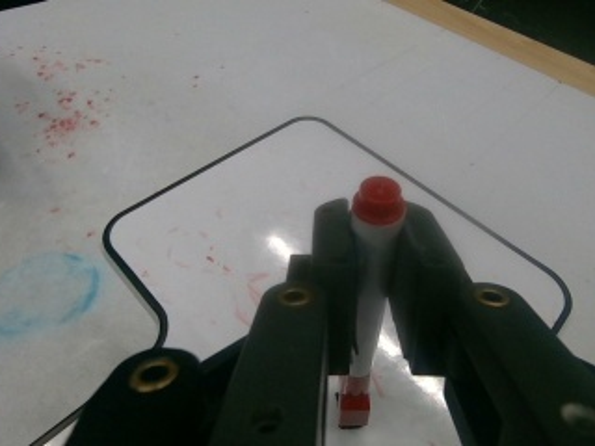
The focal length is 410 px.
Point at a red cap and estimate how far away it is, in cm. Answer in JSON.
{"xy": [378, 203], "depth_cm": 8.7}
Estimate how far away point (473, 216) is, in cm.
24.4
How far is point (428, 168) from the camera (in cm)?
26.8
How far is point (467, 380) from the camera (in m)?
0.067
